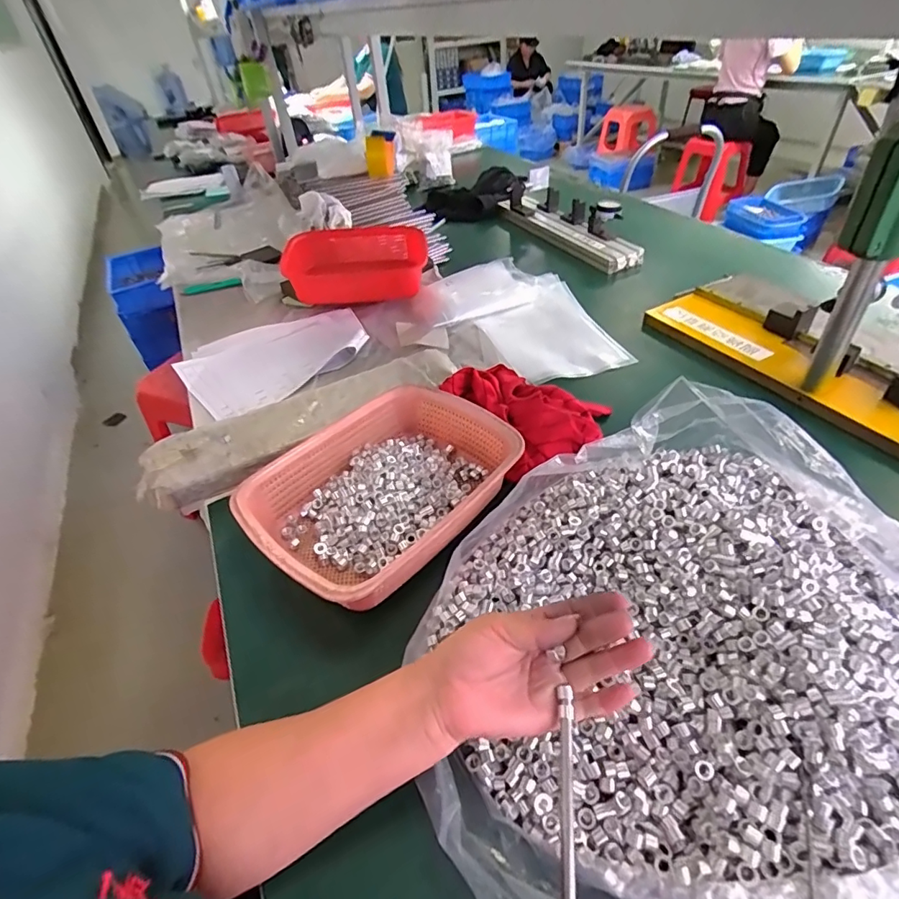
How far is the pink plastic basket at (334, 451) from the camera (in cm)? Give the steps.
Edges: (284, 573), (479, 407)
True size: about 29.7 cm
Apparent size = sqrt((479 - 284)^2 + (573 - 407)^2) = 256 px
Focal length: about 490 px
Distance from the camera = focal length * true size / apparent size = 490 * 29.7 / 256 = 56.8 cm
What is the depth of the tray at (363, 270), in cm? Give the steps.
Edges: (280, 273), (428, 260)
True size: about 32.4 cm
Apparent size = sqrt((428 - 280)^2 + (273 - 260)^2) = 149 px
Distance from the camera = focal length * true size / apparent size = 490 * 32.4 / 149 = 106.6 cm
